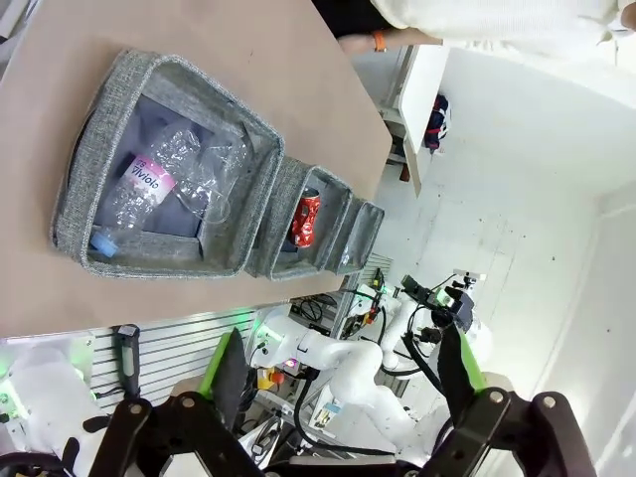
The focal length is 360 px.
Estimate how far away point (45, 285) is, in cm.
31.2
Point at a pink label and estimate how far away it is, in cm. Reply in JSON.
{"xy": [146, 174], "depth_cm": 34.7}
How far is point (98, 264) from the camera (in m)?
0.304
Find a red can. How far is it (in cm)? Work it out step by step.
Position in the image: (301, 231)
Opposite edges: (299, 246), (310, 188)
Apparent size = sqrt((310 - 299)**2 + (246 - 188)**2) = 59 px
True size ~ 12.9 cm
Distance from the camera = focal length * true size / apparent size = 360 * 12.9 / 59 = 78.7 cm
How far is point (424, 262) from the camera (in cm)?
373.5
